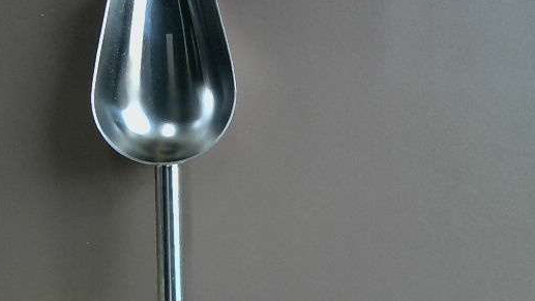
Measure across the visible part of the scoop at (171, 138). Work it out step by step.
True size ≈ 7.7 cm
Edges: (103, 138), (219, 138)
Size in pixels = 219 − 103 = 116 px
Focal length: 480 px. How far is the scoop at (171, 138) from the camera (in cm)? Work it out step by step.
Depth = focal length × true size ÷ size in pixels = 480 × 7.7 ÷ 116 = 31.9 cm
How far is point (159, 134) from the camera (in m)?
0.329
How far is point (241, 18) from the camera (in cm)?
35.4
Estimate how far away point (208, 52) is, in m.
0.336
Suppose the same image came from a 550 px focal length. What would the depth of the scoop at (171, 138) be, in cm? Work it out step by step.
Depth = focal length × true size ÷ size in pixels = 550 × 7.7 ÷ 116 = 36.5 cm
